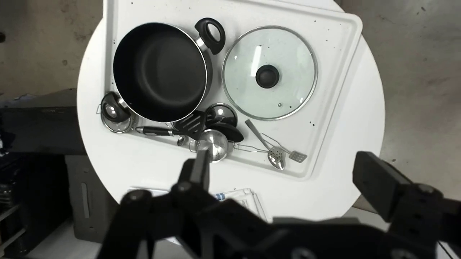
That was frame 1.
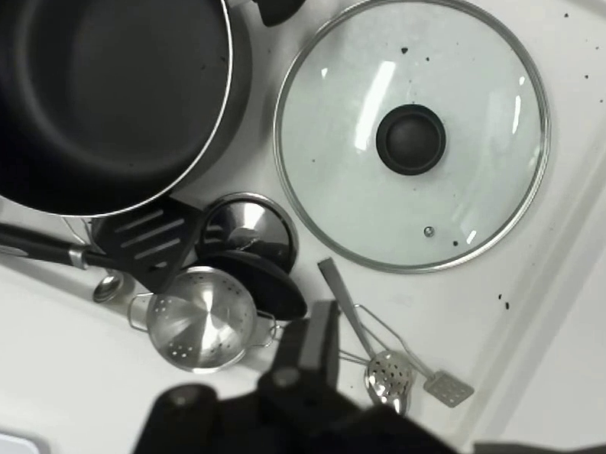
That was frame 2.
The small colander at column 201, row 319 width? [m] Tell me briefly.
To fit around the small colander at column 201, row 319, the fingers should spread 0.101 meters.

